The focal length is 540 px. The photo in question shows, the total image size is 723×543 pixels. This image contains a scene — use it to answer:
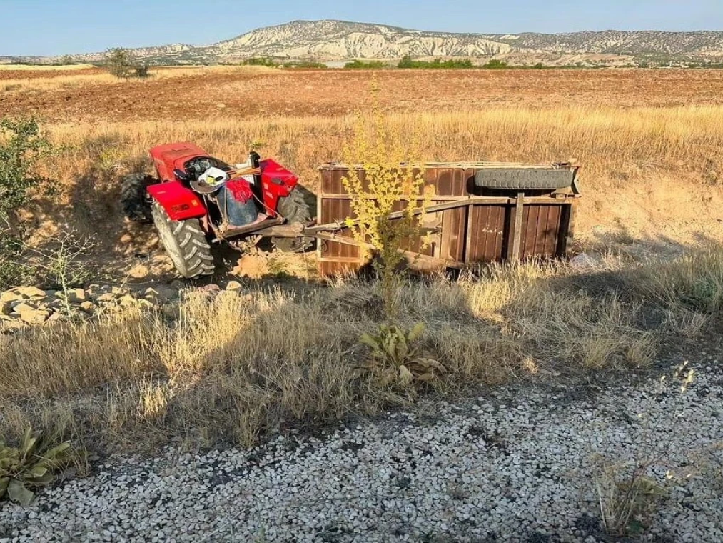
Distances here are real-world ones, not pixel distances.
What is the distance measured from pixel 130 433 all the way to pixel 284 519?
1.26m

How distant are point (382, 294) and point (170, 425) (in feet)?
9.14

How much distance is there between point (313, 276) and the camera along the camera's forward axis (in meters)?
8.86

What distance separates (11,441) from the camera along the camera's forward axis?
3.22m

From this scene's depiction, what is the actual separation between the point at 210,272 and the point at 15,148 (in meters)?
2.97

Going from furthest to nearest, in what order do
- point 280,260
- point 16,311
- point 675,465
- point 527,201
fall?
point 280,260
point 527,201
point 16,311
point 675,465

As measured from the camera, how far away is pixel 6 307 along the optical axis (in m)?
5.44

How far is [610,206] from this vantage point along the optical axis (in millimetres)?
11968

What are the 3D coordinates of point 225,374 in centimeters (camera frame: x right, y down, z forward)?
(-105, 79, 415)

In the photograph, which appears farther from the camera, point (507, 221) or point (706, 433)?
point (507, 221)

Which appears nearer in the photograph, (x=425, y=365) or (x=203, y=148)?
(x=425, y=365)

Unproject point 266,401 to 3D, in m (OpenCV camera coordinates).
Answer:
(-0.66, 0.90, 3.73)

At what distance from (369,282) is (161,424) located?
162 inches

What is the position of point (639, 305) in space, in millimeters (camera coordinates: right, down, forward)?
(2746, 336, 5526)

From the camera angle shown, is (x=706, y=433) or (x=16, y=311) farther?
(x=16, y=311)

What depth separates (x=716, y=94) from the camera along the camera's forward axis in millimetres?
27713

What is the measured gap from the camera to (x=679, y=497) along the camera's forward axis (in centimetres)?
296

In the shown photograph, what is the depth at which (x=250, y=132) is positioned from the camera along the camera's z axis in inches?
539

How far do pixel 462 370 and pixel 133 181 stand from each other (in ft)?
28.9

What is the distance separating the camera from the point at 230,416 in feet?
11.6

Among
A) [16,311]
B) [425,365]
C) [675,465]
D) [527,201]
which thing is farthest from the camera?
[527,201]

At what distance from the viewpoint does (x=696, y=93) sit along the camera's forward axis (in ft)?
93.5

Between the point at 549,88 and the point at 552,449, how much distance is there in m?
31.8
